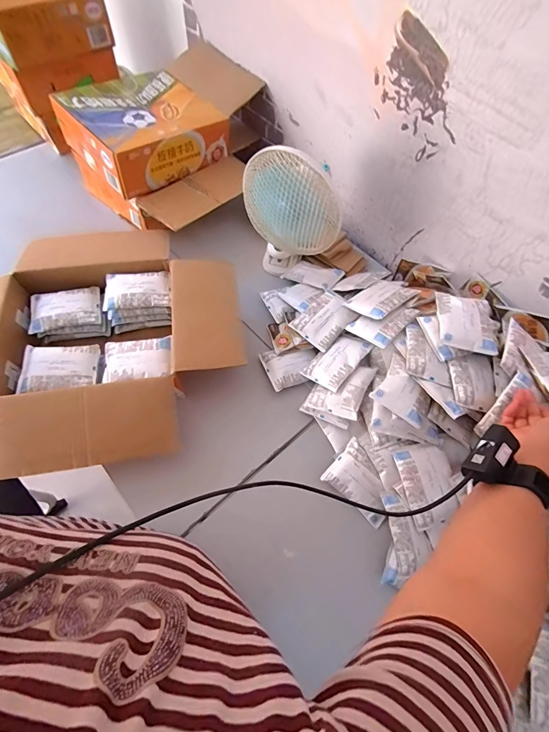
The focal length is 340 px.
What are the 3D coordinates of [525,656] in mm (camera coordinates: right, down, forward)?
(189, 219, 256)

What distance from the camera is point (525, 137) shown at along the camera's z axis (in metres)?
0.545

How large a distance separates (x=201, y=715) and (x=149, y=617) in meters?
0.066

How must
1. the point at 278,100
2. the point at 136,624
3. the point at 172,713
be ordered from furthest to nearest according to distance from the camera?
the point at 278,100
the point at 136,624
the point at 172,713

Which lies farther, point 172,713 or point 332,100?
point 332,100

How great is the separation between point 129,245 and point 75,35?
0.491 metres

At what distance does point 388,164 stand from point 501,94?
22.8cm

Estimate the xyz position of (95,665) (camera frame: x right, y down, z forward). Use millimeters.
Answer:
(-94, 157, 180)

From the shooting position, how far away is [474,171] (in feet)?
2.050

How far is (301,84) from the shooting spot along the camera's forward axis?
0.801 meters

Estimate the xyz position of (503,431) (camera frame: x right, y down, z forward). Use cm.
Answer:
(26.2, 7.5, 39.1)

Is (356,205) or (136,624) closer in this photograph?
(136,624)

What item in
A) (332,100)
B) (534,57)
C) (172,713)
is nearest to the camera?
(172,713)

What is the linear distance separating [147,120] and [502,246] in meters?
0.810

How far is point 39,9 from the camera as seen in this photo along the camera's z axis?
0.776 m

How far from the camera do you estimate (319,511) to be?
61.7 cm

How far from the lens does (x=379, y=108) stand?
682mm

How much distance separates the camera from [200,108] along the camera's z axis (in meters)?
0.835

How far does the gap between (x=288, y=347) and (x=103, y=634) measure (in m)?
0.580

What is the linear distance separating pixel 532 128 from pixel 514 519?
1.891 ft

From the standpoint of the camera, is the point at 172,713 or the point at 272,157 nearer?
the point at 172,713

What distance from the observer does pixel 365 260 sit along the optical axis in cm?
89.9

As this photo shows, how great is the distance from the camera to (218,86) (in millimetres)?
846
